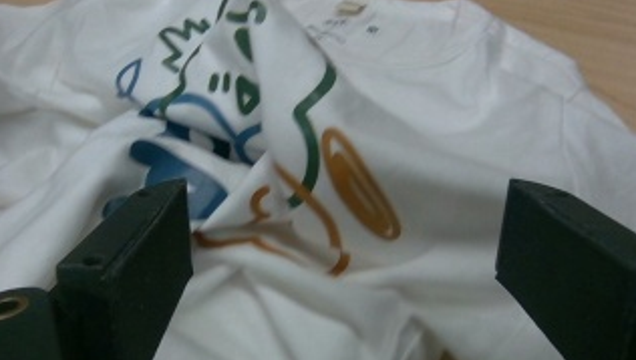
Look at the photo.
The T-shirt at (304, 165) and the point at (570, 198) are 3in apart.
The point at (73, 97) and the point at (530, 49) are 9in apart.
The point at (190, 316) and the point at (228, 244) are 1in apart.
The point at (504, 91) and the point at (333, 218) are 5in apart.
